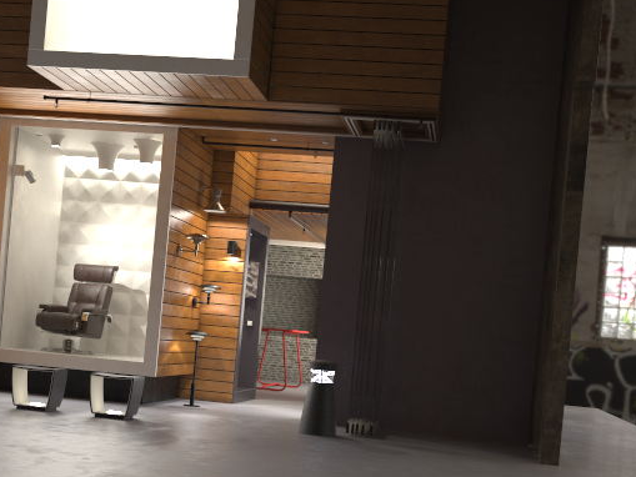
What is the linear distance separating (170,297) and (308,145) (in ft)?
7.73

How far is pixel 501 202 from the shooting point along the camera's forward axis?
11.5 meters

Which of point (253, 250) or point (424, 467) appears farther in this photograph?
point (253, 250)

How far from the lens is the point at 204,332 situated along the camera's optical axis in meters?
12.3

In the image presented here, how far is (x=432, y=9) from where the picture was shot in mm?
10399

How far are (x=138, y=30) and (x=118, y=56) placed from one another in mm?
1900

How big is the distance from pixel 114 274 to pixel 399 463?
19.4 feet

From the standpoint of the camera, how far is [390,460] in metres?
8.50

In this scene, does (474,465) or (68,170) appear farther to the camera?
(68,170)

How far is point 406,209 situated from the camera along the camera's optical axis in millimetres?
11663

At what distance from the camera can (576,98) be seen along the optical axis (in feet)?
31.3

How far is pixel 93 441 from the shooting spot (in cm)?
792

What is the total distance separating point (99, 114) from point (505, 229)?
4443mm

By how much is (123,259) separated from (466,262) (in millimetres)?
4439

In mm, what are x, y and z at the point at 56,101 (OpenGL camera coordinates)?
(-2546, 1326, -10886)

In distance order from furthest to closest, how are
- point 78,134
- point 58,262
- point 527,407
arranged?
1. point 58,262
2. point 78,134
3. point 527,407

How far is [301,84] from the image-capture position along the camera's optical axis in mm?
10496

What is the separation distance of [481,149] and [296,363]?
10.3 metres

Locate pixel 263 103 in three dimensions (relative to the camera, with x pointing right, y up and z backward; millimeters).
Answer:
(-523, 1272, -10630)

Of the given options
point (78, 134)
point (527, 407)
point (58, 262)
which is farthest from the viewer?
point (58, 262)

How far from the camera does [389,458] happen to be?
858 cm

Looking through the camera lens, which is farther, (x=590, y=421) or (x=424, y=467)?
(x=590, y=421)

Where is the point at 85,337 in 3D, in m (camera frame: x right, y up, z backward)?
(-2.88, -1.23, -13.58)
